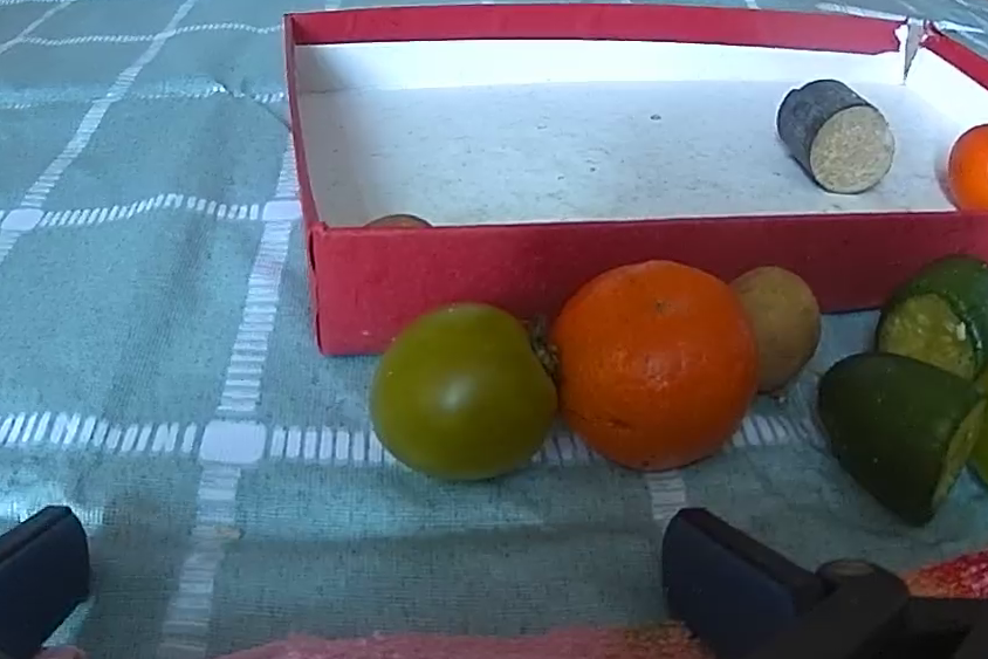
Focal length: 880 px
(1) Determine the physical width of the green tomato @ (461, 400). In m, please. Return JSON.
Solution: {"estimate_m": 0.033}
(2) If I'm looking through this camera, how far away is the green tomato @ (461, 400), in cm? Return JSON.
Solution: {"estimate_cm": 15.7}
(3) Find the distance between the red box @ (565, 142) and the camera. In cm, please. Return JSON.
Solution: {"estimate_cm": 30.3}
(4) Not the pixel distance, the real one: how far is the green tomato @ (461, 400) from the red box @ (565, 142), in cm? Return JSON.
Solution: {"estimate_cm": 17.3}
